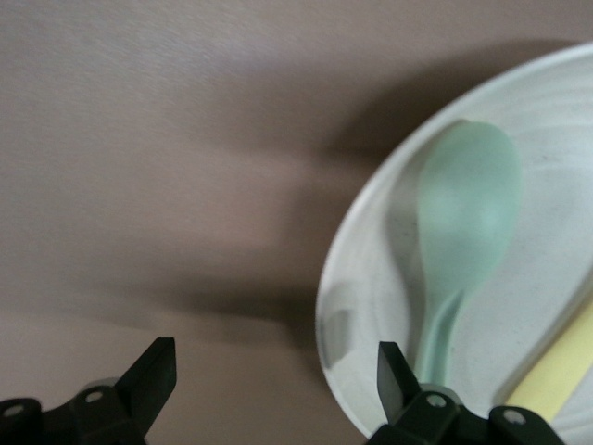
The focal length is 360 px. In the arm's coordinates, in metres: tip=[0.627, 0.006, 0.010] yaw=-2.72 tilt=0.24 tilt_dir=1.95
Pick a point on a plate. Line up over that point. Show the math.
Plate: pixel (540, 102)
Going straight down, the gripper lands at: (278, 343)
Gap right in the picture ≈ 0.102 m
Gap up in the picture ≈ 0.112 m
Picture right, in the arm's axes = (cos(yaw), sin(yaw)) = (cos(-2.72), sin(-2.72)) = (-0.912, -0.409)
Picture up, in the arm's axes = (-sin(yaw), cos(yaw)) = (0.409, -0.912)
Move = gap right * picture right + gap up * picture up = 0.102 * (-0.912, -0.409) + 0.112 * (0.409, -0.912) = (-0.047, -0.144) m
Target = tip + move = (0.627, 0.006) + (-0.047, -0.144) = (0.580, -0.138) m
Length of the move = sqrt((-0.047)^2 + (-0.144)^2) = 0.151 m
Lined up before the move (within 0.02 m)? 0.151 >= 0.02, so no
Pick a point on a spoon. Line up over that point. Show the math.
Spoon: pixel (470, 175)
Going straight down, the gripper lands at: (278, 343)
Gap right in the picture ≈ 0.073 m
Gap up in the picture ≈ 0.087 m
Picture right, in the arm's axes = (cos(yaw), sin(yaw)) = (cos(-2.72), sin(-2.72)) = (-0.912, -0.409)
Picture up, in the arm's axes = (-sin(yaw), cos(yaw)) = (0.409, -0.912)
Move = gap right * picture right + gap up * picture up = 0.073 * (-0.912, -0.409) + 0.087 * (0.409, -0.912) = (-0.031, -0.109) m
Target = tip + move = (0.627, 0.006) + (-0.031, -0.109) = (0.596, -0.103) m
Length of the move = sqrt((-0.031)^2 + (-0.109)^2) = 0.113 m
Lined up before the move (within 0.02 m)? 0.113 >= 0.02, so no
